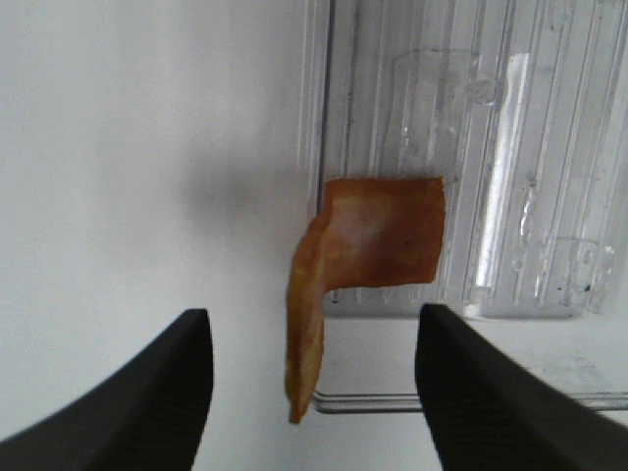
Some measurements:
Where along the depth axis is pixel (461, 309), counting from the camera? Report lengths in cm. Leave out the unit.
20.3
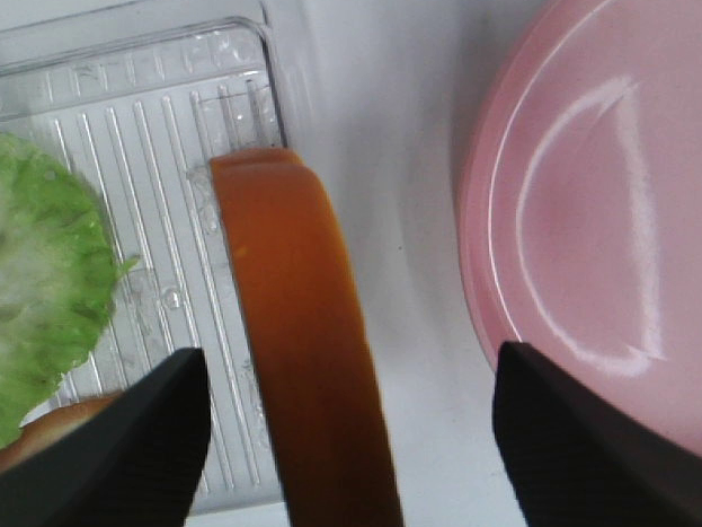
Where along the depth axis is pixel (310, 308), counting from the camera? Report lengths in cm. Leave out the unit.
8.6
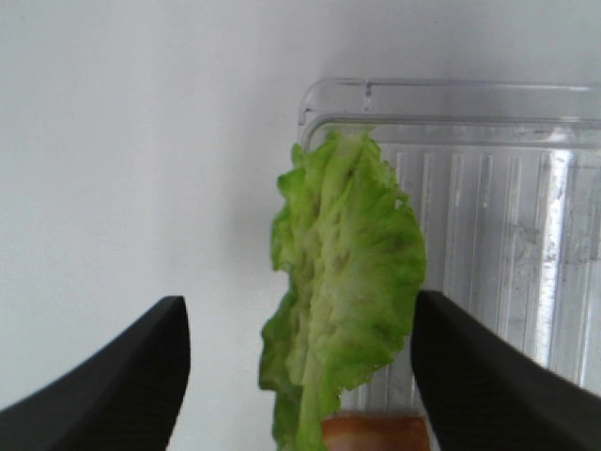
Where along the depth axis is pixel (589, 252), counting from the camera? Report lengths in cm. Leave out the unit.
18.7
